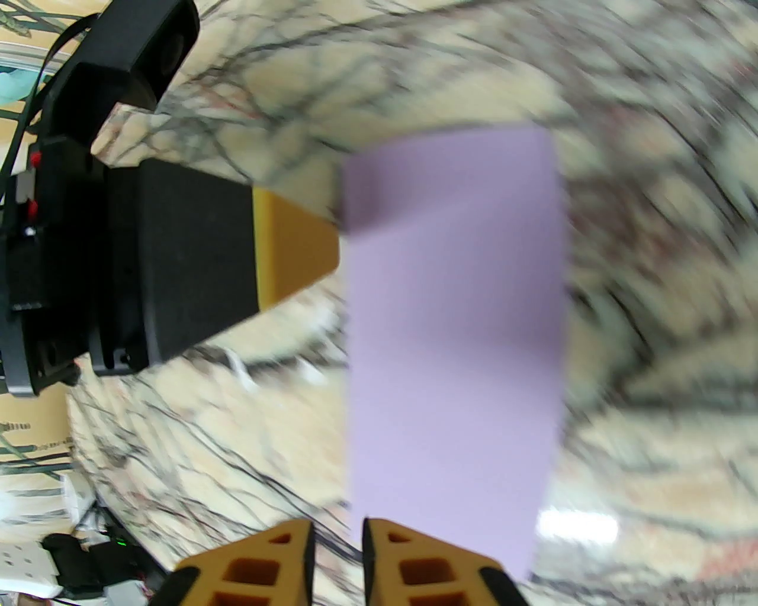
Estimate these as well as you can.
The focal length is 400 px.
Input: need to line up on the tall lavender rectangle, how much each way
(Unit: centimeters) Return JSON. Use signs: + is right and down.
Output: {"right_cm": 4.4, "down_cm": -0.4}
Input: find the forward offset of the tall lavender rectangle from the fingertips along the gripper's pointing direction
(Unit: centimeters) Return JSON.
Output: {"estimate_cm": 8.1}
